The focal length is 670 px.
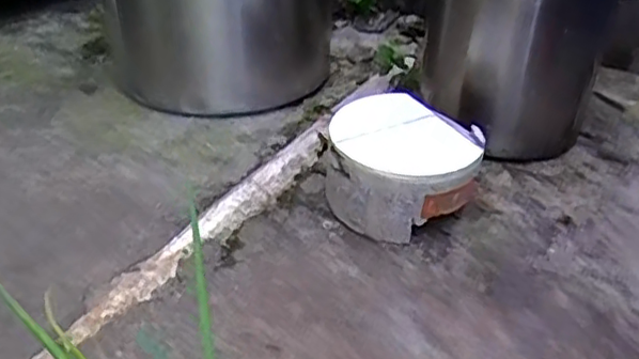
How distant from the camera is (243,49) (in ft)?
5.663

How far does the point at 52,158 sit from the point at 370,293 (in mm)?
804

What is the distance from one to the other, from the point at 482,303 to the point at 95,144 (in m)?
0.948

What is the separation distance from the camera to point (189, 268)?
1.172 metres

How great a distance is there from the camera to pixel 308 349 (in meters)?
1.042

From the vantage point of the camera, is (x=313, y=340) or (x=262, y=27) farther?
(x=262, y=27)

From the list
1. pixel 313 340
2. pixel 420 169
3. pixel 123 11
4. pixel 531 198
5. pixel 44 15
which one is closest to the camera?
pixel 313 340

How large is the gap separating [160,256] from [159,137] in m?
0.497

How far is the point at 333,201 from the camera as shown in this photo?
52.75 inches

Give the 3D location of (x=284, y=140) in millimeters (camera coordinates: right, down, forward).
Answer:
(-86, -96, 1652)

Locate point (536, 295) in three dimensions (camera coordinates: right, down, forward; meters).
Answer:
(0.386, 0.206, 1.189)

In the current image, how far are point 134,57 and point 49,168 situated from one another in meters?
0.400

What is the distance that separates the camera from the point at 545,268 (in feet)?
4.090

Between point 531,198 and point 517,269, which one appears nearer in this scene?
point 517,269

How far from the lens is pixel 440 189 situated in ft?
3.952

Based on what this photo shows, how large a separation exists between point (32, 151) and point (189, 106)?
40.1 centimetres

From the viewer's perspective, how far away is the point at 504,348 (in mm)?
1083

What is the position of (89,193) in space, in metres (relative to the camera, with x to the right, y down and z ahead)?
(-0.483, 0.030, 1.405)

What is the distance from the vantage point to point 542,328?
3.670 feet

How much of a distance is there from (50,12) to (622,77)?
2060 mm

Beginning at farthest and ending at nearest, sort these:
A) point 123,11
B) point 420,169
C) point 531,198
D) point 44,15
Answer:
point 44,15 > point 123,11 > point 531,198 > point 420,169

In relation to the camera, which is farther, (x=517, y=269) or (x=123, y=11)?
(x=123, y=11)

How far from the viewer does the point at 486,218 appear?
1371mm
